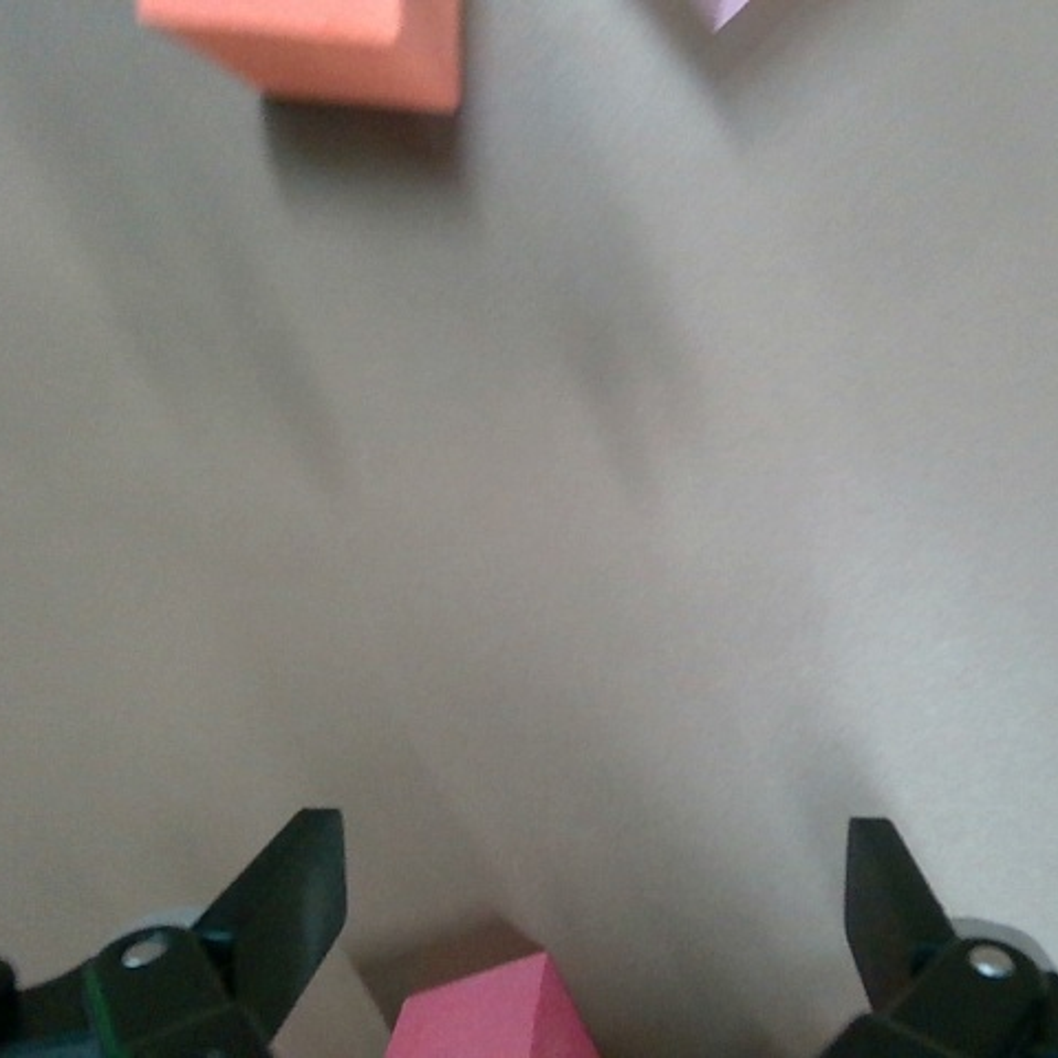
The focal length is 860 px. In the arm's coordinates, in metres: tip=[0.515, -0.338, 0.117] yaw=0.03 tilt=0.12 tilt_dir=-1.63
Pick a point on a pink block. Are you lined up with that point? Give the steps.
Pink block: pixel (508, 1012)
Going straight down, the gripper lands at: (623, 647)
Error right in the image ≈ -0.043 m
Error up in the image ≈ -0.124 m
Image right, in the arm's axes = (cos(yaw), sin(yaw)) = (cos(0.03), sin(0.03)) = (1.000, 0.030)
Image up, in the arm's axes = (-sin(yaw), cos(yaw)) = (-0.030, 1.000)
Move = error right × image right + error up × image up = -0.043 × (1.000, 0.030) + (-0.124) × (-0.030, 1.000) = (-0.039, -0.125) m
Target = tip + move = (0.515, -0.338) + (-0.039, -0.125) = (0.476, -0.463) m
Length of the move = √((-0.039)² + (-0.125)²) = 0.131 m
Lined up (within 0.02 m)? 0.131 ≥ 0.02, so no
